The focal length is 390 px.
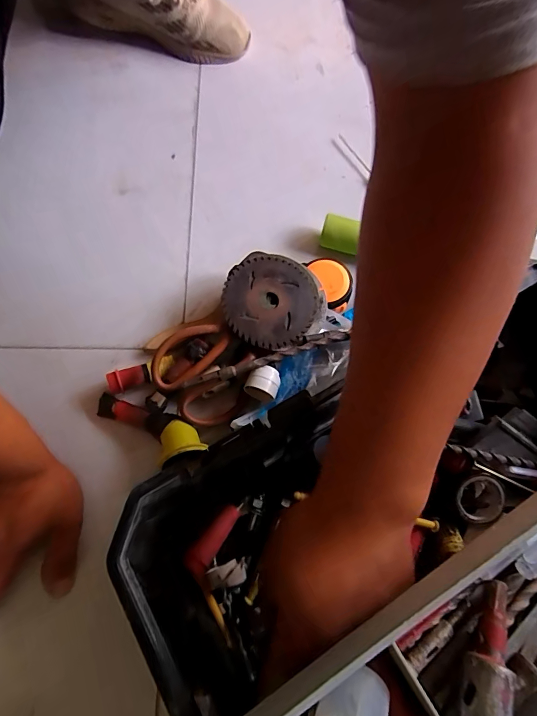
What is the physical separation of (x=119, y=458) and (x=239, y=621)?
20.1 cm

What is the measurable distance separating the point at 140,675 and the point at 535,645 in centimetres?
32.6

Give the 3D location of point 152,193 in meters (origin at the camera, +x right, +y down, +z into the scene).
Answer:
(-0.161, -0.229, 0.538)

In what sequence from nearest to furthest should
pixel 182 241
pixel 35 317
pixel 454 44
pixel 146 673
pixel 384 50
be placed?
pixel 454 44 → pixel 384 50 → pixel 146 673 → pixel 35 317 → pixel 182 241

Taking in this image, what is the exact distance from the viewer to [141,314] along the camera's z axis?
0.475m

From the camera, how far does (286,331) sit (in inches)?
16.58

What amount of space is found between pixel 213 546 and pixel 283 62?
725 mm

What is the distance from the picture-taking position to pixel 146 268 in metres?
0.499

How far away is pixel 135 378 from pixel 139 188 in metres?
0.287

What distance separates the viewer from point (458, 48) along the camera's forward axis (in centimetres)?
16.5

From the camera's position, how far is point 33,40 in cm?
59.3

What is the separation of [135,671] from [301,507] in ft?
0.845

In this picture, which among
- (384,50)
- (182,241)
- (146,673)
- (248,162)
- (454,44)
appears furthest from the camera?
(248,162)

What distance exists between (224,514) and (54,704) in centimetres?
21.9

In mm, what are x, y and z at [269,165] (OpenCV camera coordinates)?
(2, -288, 580)

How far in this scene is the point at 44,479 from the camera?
1.179ft

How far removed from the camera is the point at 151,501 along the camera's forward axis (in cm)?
28.5

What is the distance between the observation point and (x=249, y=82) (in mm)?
628

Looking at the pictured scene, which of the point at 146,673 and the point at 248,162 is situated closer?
the point at 146,673

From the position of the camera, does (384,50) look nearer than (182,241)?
Yes

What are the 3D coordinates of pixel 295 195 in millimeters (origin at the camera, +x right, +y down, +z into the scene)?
(38, -234, 557)

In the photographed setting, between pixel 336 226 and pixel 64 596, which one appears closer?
pixel 64 596

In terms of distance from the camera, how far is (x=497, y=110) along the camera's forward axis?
0.176m
